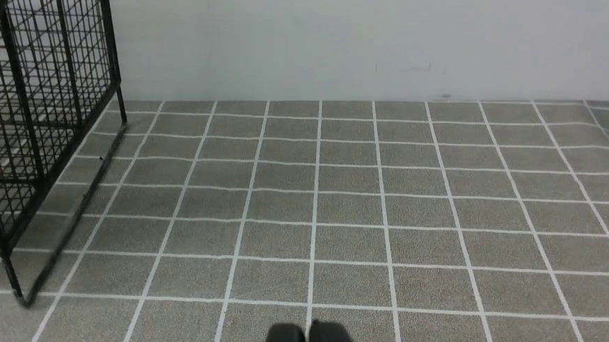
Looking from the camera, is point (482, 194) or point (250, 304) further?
point (482, 194)

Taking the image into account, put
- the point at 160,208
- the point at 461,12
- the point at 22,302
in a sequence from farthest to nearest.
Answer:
1. the point at 461,12
2. the point at 160,208
3. the point at 22,302

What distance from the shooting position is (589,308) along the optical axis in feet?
1.185

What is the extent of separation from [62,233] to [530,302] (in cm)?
28.8

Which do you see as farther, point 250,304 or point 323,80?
point 323,80

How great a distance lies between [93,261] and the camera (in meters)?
0.375

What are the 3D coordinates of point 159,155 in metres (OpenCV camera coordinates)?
(-0.114, -0.012, 0.494)

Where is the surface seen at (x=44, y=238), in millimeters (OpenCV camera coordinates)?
(-163, 43, 392)

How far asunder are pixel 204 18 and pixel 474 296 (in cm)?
33.1

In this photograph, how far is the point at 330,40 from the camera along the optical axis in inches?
22.32

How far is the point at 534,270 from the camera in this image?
390mm

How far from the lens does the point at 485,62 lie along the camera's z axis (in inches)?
23.03

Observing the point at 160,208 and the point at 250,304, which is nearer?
the point at 250,304

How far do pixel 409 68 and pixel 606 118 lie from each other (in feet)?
0.614

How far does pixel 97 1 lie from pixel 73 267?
0.718ft

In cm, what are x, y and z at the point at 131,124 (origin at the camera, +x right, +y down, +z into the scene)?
(-14.8, -4.0, 53.9)

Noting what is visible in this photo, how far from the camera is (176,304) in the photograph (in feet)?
1.134

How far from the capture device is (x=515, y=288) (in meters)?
0.374

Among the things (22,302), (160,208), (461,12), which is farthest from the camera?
(461,12)

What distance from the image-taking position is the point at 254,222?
16.51 inches

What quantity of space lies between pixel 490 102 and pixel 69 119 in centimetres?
38.1

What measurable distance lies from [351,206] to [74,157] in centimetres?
21.7

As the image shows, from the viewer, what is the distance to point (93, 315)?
13.16 inches
